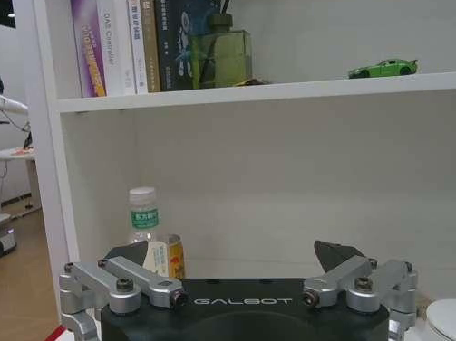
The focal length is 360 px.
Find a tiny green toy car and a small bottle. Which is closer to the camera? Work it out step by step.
Tiny green toy car: at (394, 66), depth ≈ 45.1 cm
Small bottle: at (221, 54), depth ≈ 55.4 cm
Compare the depths: 45.1 < 55.4
Closer: tiny green toy car
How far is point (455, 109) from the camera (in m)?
0.604
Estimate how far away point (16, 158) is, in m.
3.094
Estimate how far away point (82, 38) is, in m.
0.545
